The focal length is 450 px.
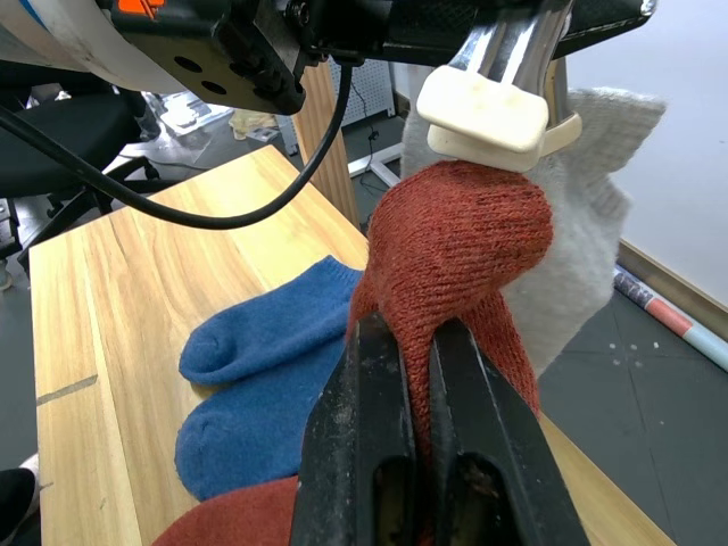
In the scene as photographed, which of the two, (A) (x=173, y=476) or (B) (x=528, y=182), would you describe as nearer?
(B) (x=528, y=182)

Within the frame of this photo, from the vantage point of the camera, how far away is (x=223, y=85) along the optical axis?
0.383 feet

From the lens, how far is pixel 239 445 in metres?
0.269

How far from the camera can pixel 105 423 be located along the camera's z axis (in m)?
0.307

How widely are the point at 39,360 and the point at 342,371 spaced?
0.388 meters

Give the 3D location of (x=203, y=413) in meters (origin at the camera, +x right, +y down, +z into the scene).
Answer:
(-0.105, 0.093, 0.287)

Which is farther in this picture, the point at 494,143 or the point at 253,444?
the point at 253,444

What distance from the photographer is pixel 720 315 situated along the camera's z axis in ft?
3.182

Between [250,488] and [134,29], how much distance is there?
0.234 meters

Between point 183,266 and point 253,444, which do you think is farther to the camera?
point 183,266

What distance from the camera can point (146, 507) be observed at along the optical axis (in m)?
0.263

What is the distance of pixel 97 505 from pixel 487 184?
31.0cm

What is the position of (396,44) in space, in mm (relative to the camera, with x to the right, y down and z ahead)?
(8, -59, 115)

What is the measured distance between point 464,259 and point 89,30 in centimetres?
11.2

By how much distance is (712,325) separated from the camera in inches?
39.24

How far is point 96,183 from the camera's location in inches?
5.77

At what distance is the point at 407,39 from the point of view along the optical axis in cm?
11.3

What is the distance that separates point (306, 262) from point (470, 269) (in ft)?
1.062

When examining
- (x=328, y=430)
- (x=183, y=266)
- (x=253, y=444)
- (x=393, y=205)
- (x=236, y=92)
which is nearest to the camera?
(x=328, y=430)

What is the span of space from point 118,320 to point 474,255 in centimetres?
38.0

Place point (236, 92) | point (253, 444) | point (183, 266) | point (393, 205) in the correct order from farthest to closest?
point (183, 266) > point (253, 444) > point (236, 92) > point (393, 205)

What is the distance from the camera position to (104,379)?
33.4 centimetres

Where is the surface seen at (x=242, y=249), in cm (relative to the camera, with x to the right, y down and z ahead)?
(-11.3, -2.0, 41.3)
